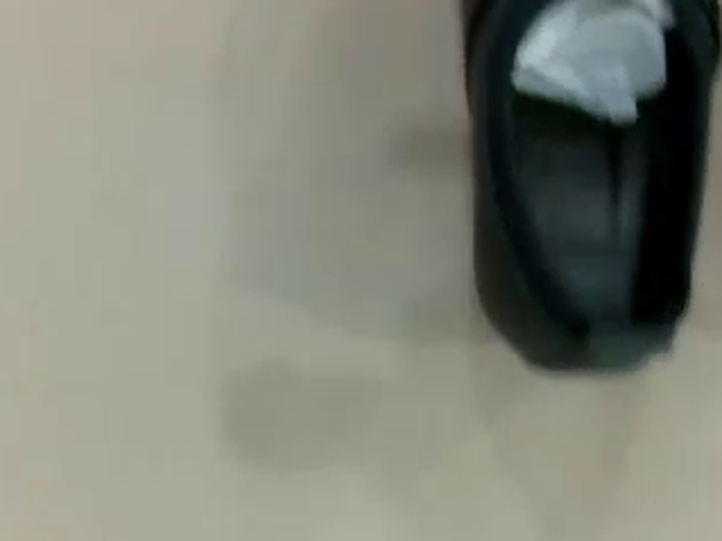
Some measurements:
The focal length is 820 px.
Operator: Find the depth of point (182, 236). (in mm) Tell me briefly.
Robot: Looking through the camera, point (182, 236) is about 310 millimeters away.
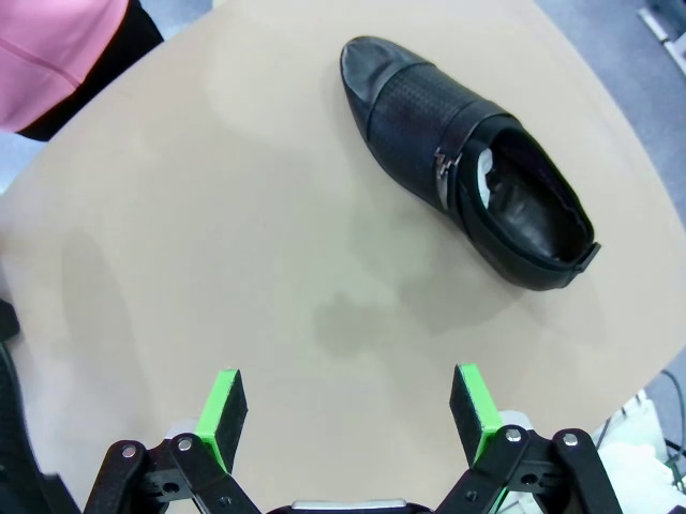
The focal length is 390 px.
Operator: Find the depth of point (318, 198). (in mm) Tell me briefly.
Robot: Looking through the camera, point (318, 198) is about 336 millimeters away.
